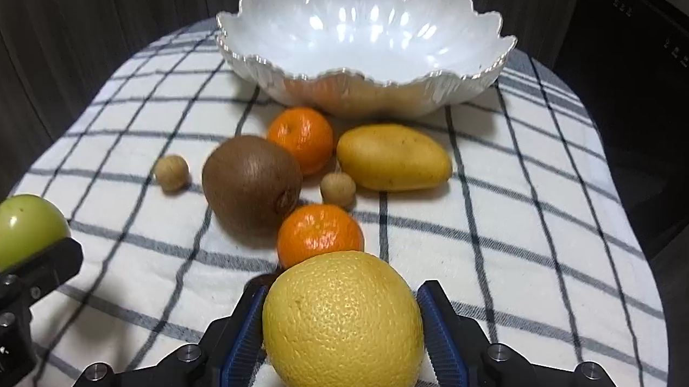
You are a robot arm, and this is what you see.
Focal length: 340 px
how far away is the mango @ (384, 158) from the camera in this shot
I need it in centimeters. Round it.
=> I'd say 21 cm.
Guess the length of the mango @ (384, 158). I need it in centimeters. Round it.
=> It measures roughly 7 cm.
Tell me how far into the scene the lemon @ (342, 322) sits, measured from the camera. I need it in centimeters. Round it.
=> About 9 cm from the camera.
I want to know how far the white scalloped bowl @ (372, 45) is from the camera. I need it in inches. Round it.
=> Approximately 14 in.
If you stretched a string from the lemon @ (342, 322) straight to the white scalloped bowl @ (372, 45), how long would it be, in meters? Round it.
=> The distance is about 0.34 m.
